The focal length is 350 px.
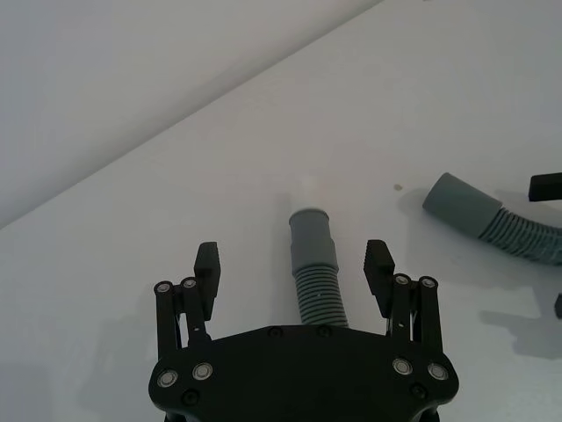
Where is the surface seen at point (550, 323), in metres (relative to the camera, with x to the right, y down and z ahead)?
(0.166, 0.068, 0.210)

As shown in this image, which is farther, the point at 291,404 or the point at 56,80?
the point at 56,80

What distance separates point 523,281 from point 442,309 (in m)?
0.065

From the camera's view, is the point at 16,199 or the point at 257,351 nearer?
the point at 257,351

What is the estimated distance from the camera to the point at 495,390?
185 mm

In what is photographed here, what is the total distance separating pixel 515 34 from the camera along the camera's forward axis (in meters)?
0.371

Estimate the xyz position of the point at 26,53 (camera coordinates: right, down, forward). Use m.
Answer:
(-0.152, -0.095, 0.205)

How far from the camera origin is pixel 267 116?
28.6 centimetres

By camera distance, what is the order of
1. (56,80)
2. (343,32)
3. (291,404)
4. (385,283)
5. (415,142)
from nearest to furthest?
(291,404), (385,283), (56,80), (415,142), (343,32)

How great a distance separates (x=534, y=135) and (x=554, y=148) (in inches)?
0.73

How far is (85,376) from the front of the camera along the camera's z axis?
16.9cm

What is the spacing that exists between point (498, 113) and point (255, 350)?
1.053ft

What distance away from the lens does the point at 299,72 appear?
0.322 meters

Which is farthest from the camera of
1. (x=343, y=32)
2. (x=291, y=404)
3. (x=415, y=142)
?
(x=343, y=32)

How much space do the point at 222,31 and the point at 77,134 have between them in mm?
149

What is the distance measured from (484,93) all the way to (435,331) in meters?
0.290

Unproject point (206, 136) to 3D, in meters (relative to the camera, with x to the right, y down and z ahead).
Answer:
(-0.057, -0.058, 0.267)

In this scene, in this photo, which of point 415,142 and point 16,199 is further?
point 415,142

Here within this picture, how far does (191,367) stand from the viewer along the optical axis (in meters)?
0.096

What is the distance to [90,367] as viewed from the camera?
0.564ft

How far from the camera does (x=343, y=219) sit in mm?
237

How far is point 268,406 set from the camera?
84 millimetres

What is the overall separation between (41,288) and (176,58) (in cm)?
19.7
